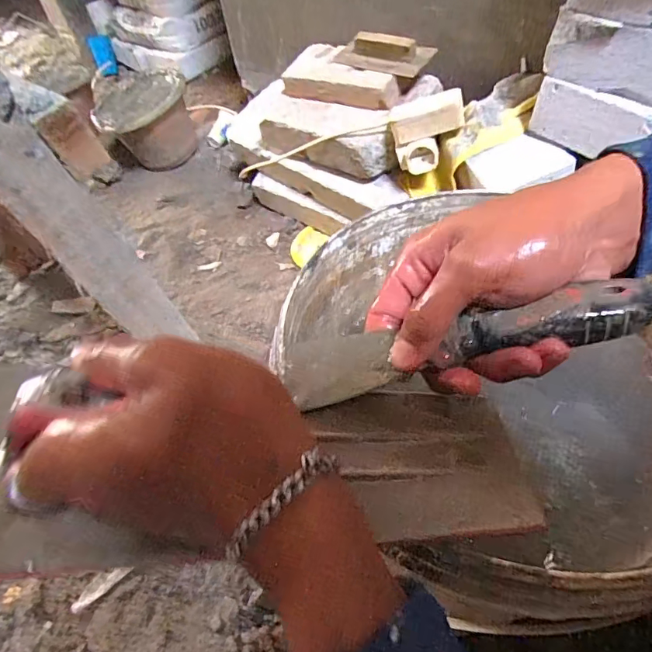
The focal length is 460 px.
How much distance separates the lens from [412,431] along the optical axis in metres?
0.257

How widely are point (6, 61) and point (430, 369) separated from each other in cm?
221.7

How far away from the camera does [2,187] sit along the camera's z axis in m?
0.386

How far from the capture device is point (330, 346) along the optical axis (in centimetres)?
28.1

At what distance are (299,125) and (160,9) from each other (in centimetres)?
97.5

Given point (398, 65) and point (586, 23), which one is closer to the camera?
point (586, 23)

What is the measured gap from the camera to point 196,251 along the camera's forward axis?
996mm

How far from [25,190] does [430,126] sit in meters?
0.531

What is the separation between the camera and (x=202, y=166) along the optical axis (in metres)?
1.200

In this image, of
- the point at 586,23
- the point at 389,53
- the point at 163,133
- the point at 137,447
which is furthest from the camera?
the point at 163,133

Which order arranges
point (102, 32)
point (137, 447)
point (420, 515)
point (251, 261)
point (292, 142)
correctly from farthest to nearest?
point (102, 32) > point (251, 261) > point (292, 142) > point (420, 515) > point (137, 447)

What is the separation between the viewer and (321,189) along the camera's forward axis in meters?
0.883

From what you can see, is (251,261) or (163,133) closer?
(251,261)

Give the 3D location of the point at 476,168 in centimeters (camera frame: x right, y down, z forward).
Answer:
(22.0, -23.0, 67.6)

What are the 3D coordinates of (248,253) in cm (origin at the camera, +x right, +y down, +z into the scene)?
(-16.5, -15.4, 98.2)

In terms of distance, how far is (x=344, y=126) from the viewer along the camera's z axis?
2.538 feet

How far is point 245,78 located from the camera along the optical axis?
1130mm

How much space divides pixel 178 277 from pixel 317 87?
1.473ft

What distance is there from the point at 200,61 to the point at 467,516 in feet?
5.647

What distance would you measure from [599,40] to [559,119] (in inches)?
3.74

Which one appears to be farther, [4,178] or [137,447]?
[4,178]

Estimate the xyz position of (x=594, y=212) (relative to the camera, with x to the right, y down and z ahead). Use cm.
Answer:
(12.8, -5.4, 22.1)

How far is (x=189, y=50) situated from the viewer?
4.992ft
